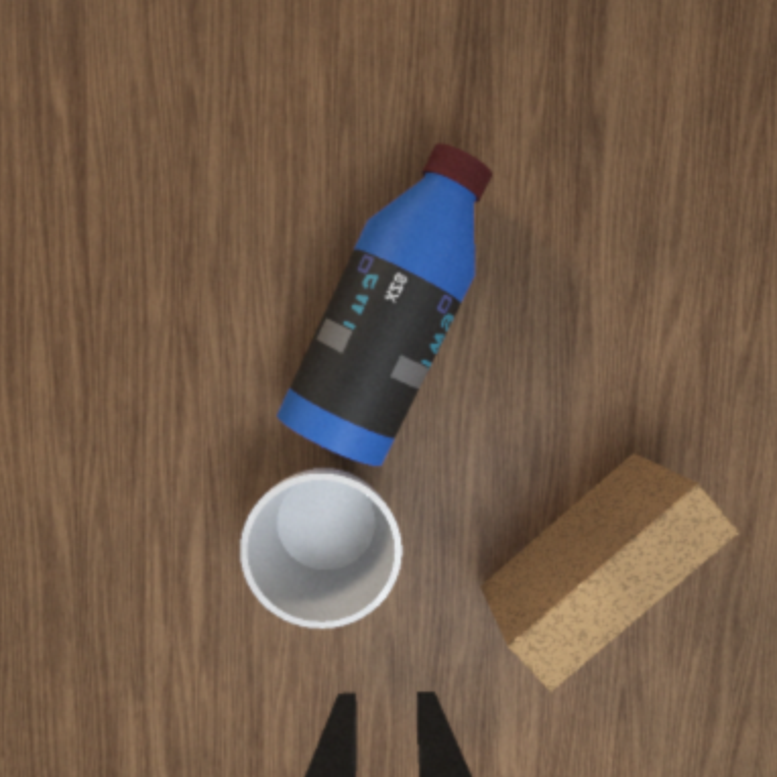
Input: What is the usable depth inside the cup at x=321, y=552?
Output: 2in
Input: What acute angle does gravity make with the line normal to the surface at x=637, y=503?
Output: 90°
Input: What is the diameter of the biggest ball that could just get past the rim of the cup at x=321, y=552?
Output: 3in
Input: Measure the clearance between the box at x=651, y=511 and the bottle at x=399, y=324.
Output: 4in
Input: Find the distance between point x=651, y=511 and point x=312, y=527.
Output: 7in
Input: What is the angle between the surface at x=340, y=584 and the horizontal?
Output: 79°
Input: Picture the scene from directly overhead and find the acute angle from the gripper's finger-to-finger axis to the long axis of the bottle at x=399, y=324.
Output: 63°
